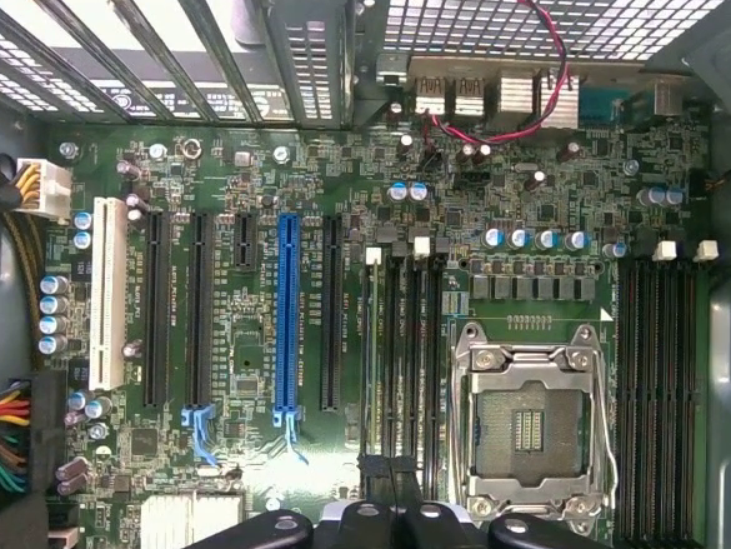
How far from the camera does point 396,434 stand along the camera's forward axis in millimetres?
231

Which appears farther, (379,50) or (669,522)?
(669,522)

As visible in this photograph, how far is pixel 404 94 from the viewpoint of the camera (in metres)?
0.232

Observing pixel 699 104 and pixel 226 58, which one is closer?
pixel 226 58

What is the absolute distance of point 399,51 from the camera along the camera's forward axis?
201mm

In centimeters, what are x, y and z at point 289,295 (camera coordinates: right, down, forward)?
(-3.5, 1.0, 22.5)

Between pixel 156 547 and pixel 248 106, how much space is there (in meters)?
0.199

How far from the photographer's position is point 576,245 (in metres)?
0.231

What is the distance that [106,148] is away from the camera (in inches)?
9.15

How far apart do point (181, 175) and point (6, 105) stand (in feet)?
0.247

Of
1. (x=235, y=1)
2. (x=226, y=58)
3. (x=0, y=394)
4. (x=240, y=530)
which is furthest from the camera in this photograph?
(x=0, y=394)

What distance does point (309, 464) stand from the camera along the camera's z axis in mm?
230

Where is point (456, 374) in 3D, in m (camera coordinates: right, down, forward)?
(0.043, 0.048, 0.233)

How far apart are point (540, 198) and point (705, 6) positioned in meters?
0.095

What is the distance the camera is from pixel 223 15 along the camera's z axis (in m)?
0.144

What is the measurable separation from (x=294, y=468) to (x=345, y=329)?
7.0 cm

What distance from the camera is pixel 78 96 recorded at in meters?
0.204

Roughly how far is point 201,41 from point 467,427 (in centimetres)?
19.2

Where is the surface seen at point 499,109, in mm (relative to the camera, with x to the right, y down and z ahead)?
(58, -71, 215)

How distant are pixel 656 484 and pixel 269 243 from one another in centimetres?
22.0

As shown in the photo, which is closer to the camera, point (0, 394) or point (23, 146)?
point (0, 394)

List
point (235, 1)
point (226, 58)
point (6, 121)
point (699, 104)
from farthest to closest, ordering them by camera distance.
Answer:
point (699, 104), point (6, 121), point (226, 58), point (235, 1)

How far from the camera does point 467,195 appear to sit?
0.238 m
